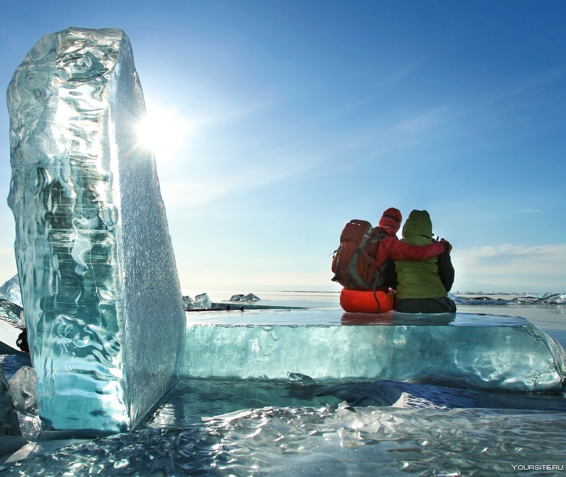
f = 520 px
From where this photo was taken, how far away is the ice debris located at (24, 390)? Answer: 2.24 meters
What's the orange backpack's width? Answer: 0.31 meters
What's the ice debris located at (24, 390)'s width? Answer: 0.11 meters
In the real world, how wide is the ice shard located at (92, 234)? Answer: 0.56 meters
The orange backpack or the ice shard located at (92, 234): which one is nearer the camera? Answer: the ice shard
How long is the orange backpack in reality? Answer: 0.53 meters
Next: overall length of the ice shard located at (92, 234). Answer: 1.51 meters
